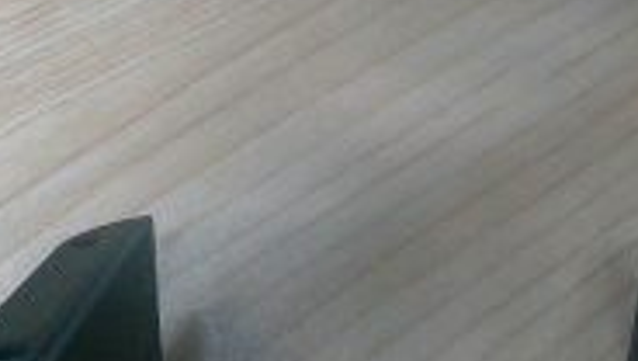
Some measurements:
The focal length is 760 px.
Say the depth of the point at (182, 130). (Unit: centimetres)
Judging by eye, the point at (182, 130) is 12.7 cm from the camera.
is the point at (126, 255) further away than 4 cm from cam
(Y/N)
Y
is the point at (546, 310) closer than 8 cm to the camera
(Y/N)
N
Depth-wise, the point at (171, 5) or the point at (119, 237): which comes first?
Comparing the point at (171, 5) with the point at (119, 237), the nearer to the camera is the point at (119, 237).
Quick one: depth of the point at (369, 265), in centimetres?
The range from the camera to the point at (369, 265) is 11.4 cm.
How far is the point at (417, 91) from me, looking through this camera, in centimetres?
Relative to the camera, the point at (417, 91) sits at a depth of 13.2 cm.
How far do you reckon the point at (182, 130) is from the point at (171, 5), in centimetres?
The real-world distance between the point at (182, 130) and the point at (171, 5) is approximately 2.9 cm.
